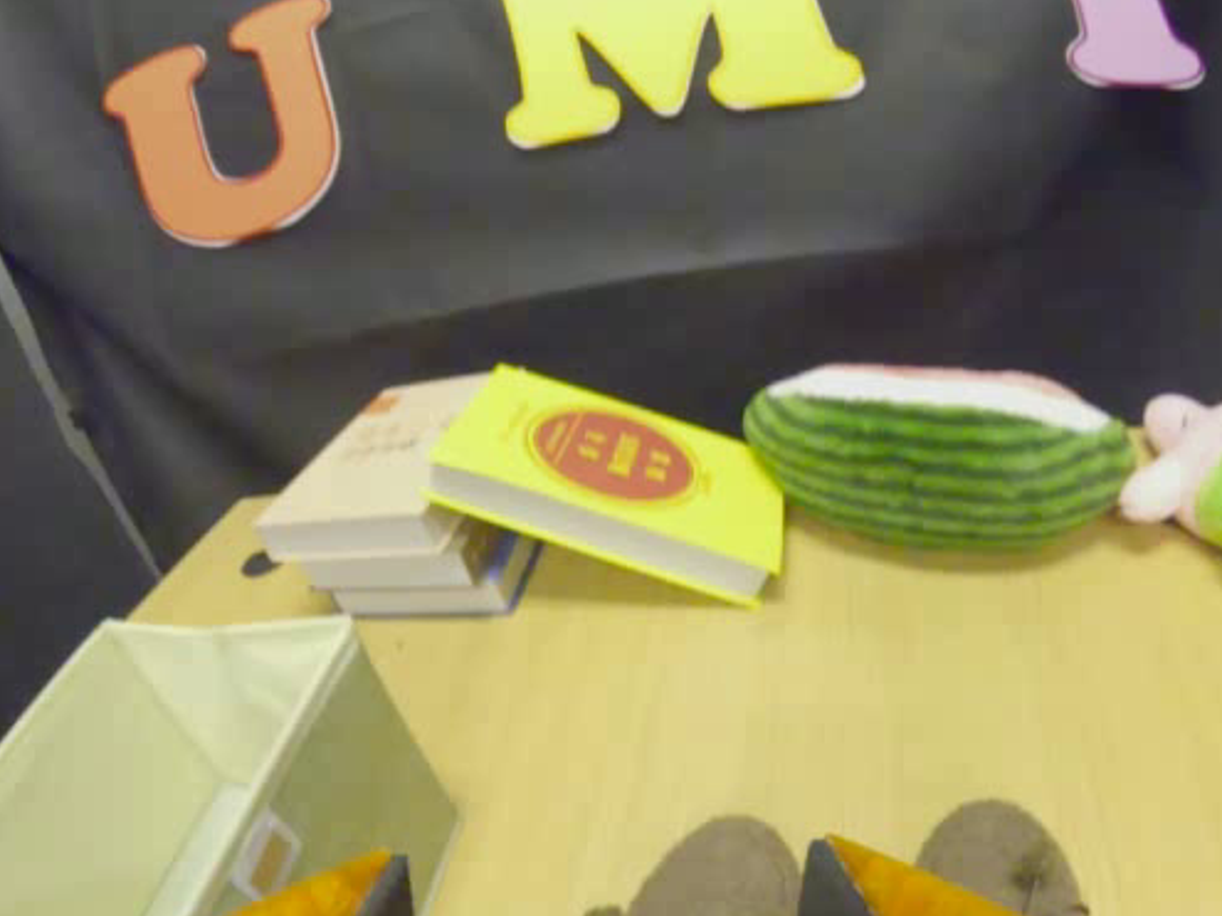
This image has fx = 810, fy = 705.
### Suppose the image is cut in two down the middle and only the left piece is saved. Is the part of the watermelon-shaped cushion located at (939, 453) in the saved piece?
No.

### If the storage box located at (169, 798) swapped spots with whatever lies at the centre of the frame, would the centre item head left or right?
Left.

